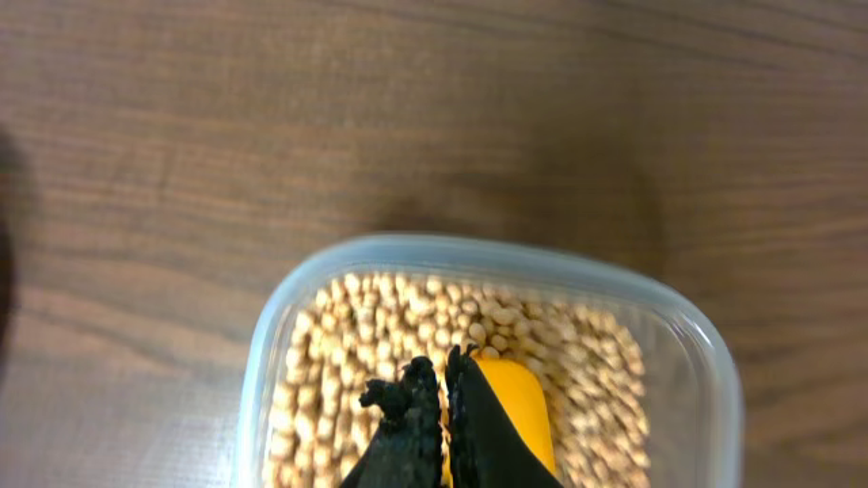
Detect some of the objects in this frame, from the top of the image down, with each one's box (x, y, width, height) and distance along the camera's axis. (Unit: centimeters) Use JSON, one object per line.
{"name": "clear plastic container", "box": [235, 235, 508, 253], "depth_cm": 15.2}
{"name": "beige chickpea", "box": [491, 308, 26, 17], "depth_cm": 16.3}
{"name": "beige chickpea", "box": [418, 321, 19, 22], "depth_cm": 15.8}
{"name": "beige chickpea", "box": [468, 323, 19, 21], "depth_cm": 16.2}
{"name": "beige chickpea", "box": [434, 328, 18, 20], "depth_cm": 15.9}
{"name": "beige chickpea", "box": [376, 340, 16, 21], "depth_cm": 15.4}
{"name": "beige chickpea", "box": [269, 407, 25, 25], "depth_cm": 14.3}
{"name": "beige chickpea", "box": [293, 409, 23, 34], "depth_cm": 14.5}
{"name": "beige chickpea", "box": [313, 443, 19, 26], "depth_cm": 14.5}
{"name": "beige chickpea", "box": [293, 445, 20, 25], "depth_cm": 14.4}

